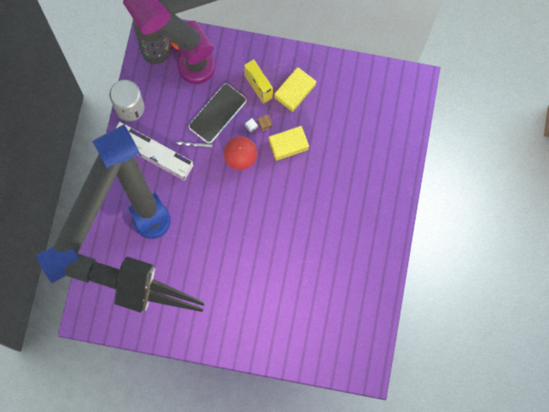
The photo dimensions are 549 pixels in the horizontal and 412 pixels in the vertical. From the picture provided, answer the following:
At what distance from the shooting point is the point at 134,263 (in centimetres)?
217.3

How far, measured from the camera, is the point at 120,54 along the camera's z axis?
3584mm

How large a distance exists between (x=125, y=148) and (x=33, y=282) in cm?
132.5

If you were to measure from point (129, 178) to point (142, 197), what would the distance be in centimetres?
11.4

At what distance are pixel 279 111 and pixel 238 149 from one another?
17.7cm

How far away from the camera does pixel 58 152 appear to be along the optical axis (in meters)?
3.35

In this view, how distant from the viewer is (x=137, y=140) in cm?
259.2

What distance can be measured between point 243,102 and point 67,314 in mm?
681

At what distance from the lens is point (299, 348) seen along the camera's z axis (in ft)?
8.27

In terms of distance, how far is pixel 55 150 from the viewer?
329.8 cm

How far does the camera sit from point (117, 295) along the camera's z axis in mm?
2198

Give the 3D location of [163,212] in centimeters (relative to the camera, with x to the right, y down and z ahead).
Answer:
(-26.0, 1.5, 246.7)

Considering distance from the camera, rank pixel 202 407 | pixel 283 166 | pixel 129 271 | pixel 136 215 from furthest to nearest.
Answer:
pixel 202 407 > pixel 283 166 > pixel 136 215 > pixel 129 271

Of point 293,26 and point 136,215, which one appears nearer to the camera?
point 136,215

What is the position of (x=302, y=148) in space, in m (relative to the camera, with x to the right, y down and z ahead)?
(0.069, -0.141, 2.598)

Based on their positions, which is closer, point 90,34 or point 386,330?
point 386,330

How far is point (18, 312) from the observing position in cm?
321.9

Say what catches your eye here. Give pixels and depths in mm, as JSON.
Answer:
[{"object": "phone", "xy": [217, 113], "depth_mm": 2646}, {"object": "box", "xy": [258, 81], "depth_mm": 2591}]
